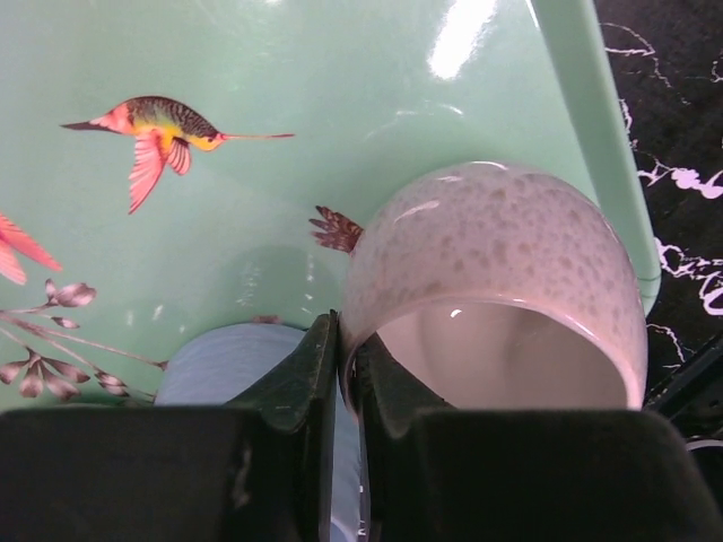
- Between the surface at (571,53) and the surface at (612,76), what's the distance? A rough figure will do. Reply in plain English.
- It comes to 3 centimetres.
- Can you see whether the surface at (612,76) or the surface at (389,305) is farther from the camera? Reply in plain English.
- Looks like the surface at (612,76).
- Which sits closer to the camera, the surface at (571,53) or the surface at (357,333), in this frame? Reply in plain English.
- The nearer one is the surface at (357,333).
- What is the direct line distance between the surface at (390,291) and the surface at (168,279)? A rough figure will do. Reply in plain English.
- About 13 centimetres, straight-line.
